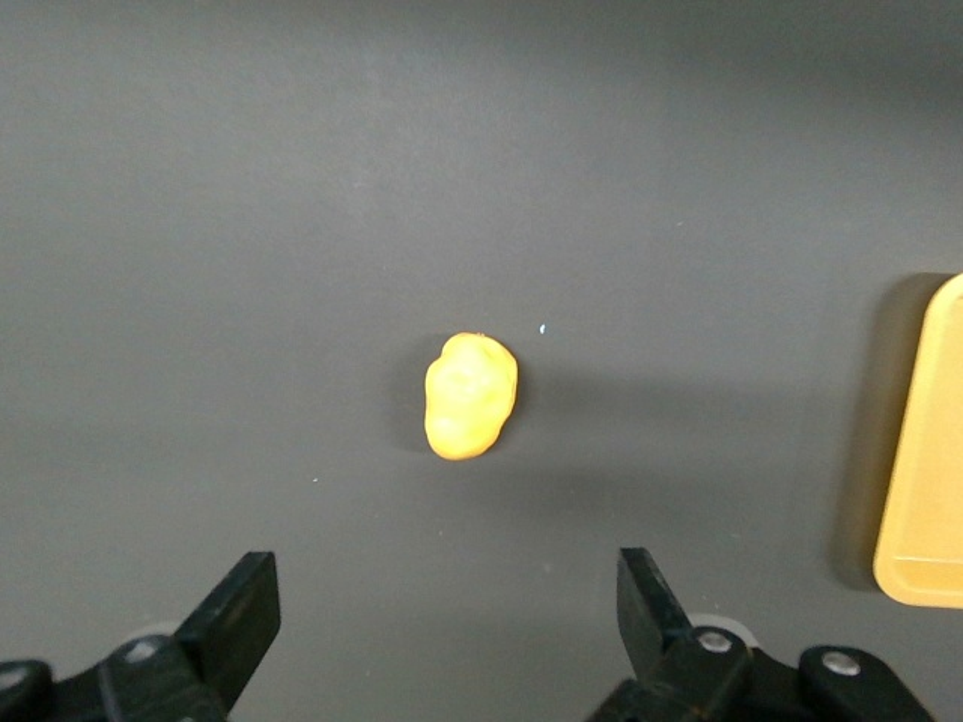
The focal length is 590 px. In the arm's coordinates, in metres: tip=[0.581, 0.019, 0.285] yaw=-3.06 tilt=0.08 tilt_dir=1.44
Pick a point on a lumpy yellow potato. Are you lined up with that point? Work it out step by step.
Lumpy yellow potato: at (473, 379)
Spot straight below the gripper: (477, 399)
Offset right in the picture: about -0.002 m
Offset up in the picture: about 0.013 m
Picture right, in the arm's axes = (cos(yaw), sin(yaw)) = (cos(-3.06), sin(-3.06)) = (-0.997, -0.082)
Picture up, in the arm's axes = (-sin(yaw), cos(yaw)) = (0.082, -0.997)
Move = offset right * picture right + offset up * picture up = -0.002 * (-0.997, -0.082) + 0.013 * (0.082, -0.997) = (0.003, -0.013) m
Goal = tip + move = (0.581, 0.019) + (0.003, -0.013) = (0.584, 0.006) m
Distance to move = sqrt(0.003^2 + (-0.013)^2) = 0.013 m
Lined up (within 0.02 m)? 0.013 < 0.02, so yes
